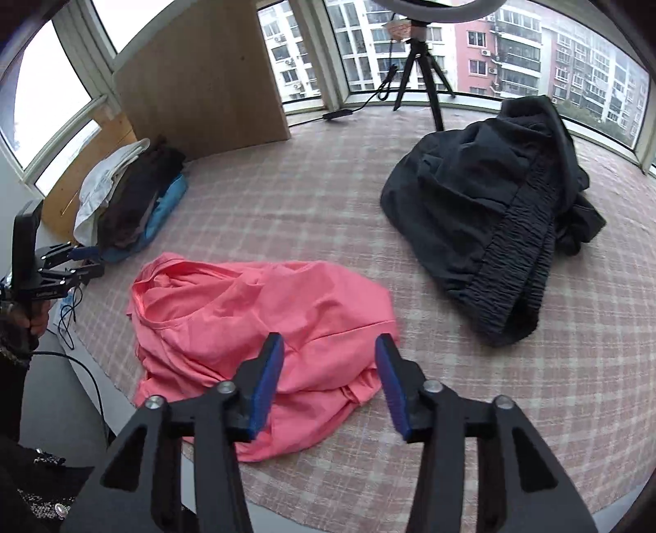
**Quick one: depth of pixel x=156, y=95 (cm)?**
approximately 43.3 cm

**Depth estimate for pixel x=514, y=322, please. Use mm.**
approximately 169 mm

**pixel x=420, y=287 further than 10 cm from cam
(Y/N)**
Y

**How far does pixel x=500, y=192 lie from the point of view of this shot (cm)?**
approximately 19.9 cm

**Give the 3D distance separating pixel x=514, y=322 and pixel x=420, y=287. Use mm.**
approximately 102 mm

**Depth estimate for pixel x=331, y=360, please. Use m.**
approximately 0.200 m

